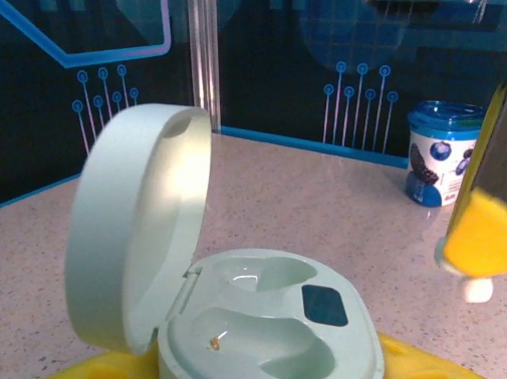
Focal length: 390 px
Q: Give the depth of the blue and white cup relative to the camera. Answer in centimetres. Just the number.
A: 42.1
